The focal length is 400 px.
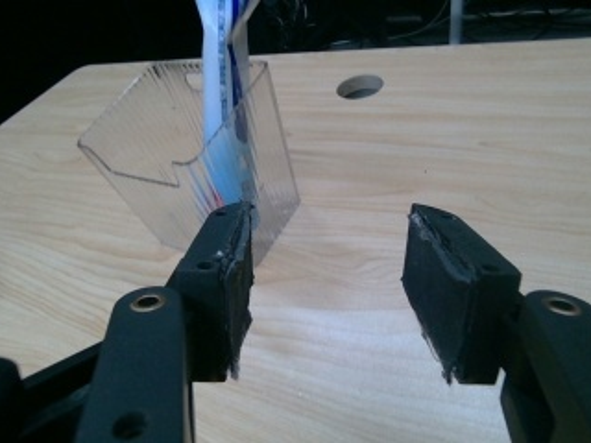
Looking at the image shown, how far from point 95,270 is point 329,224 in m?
0.198

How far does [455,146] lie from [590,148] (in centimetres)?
9.2

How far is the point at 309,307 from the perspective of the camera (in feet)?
0.843

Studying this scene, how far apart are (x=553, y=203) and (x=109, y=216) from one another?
0.365m

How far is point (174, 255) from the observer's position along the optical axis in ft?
1.051

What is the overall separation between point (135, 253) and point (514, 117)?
1.100 ft

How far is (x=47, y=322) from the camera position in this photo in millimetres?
306

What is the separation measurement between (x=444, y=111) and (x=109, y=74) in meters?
0.534

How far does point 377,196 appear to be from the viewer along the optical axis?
1.014 ft

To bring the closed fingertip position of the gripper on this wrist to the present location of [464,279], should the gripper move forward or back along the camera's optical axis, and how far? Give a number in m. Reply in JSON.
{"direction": "back", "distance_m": 0.038}

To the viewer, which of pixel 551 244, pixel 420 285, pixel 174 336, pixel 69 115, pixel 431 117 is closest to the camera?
pixel 174 336

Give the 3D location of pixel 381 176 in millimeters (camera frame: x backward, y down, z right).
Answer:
(-323, -36, 69)

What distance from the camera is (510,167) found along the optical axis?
29.6 cm

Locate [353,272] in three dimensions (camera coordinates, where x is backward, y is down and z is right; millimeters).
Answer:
(-267, 34, 39)

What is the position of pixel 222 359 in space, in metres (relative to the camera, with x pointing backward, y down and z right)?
(-0.078, 0.027, -0.014)

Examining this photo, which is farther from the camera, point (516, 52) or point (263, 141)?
point (516, 52)

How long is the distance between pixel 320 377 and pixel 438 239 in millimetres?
162

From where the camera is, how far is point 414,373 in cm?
21.3

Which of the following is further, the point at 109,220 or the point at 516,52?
the point at 516,52

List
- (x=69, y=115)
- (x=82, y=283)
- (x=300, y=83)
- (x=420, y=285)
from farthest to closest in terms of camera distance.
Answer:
(x=69, y=115), (x=300, y=83), (x=82, y=283), (x=420, y=285)

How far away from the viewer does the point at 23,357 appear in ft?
0.945

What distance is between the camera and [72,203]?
410 millimetres

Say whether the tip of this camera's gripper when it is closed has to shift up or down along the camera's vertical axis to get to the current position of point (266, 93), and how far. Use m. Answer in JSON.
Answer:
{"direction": "up", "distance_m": 0.087}

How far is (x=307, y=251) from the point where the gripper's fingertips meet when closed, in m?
0.177

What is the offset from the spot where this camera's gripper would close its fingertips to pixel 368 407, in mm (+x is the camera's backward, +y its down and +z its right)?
(-96, 90, 29)

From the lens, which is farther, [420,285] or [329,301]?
[329,301]

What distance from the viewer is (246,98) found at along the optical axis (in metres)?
0.234
